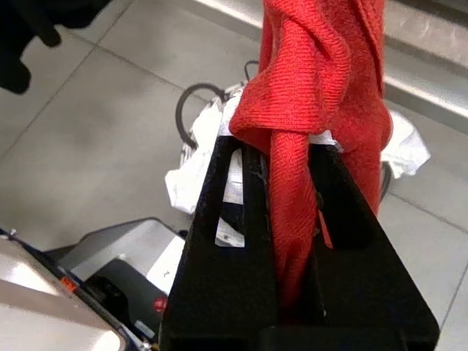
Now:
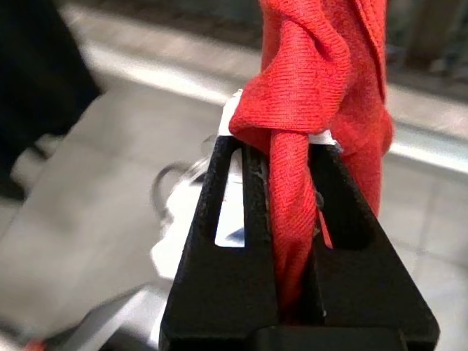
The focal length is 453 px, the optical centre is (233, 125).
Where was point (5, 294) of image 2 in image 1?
[10, 201]
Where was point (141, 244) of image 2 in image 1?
[156, 176]
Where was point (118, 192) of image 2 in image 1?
[143, 115]
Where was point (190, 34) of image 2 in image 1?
out of view
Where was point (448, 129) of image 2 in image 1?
out of view
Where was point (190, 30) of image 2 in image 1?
out of view
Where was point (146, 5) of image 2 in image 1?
out of view
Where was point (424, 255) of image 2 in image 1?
out of view
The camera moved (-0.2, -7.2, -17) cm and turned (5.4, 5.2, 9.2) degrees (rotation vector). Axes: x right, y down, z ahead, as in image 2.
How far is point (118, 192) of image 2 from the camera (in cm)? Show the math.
Match in image 1: (143, 115)
Lens distortion: small
Corrected for the turn = (143, 115) rotated by (-5.4, -5.2, -9.2) degrees = (102, 176)
Disparity in x = 102 - 118 = -16 px
Pixels from centre = 102 - 233 = -131 px
Depth = (focal length * move right - pixels from centre * move ahead) / disparity = (453 * (-0.2) - (-131) * (-17)) / (-16) = (-90.6 - 2227) / (-16) = -2317.6 / (-16) = 144.8 cm
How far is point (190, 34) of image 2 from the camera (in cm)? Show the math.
Match in image 1: out of view, so can't triangulate
Depth ≈ 134.0 cm
